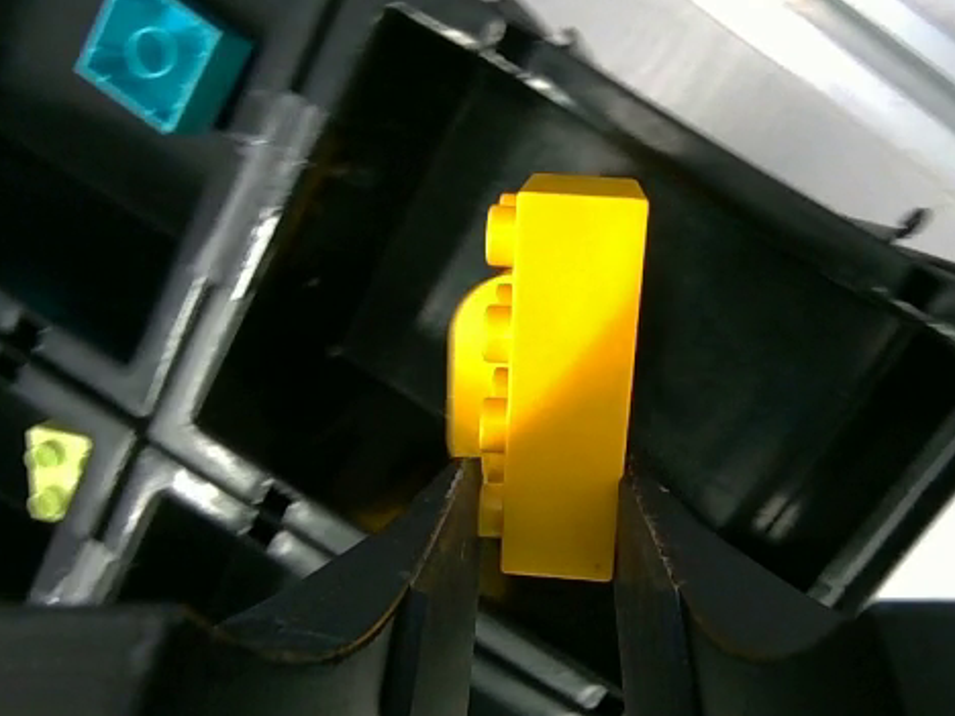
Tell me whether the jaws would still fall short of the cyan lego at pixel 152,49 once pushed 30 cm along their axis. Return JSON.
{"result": false}
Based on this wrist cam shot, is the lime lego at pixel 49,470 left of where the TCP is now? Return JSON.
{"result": true}
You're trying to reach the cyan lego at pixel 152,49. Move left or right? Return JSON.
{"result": "left"}
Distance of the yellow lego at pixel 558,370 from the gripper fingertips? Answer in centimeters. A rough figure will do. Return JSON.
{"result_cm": 3}
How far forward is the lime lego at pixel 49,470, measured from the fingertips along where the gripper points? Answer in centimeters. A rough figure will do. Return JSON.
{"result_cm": 6}
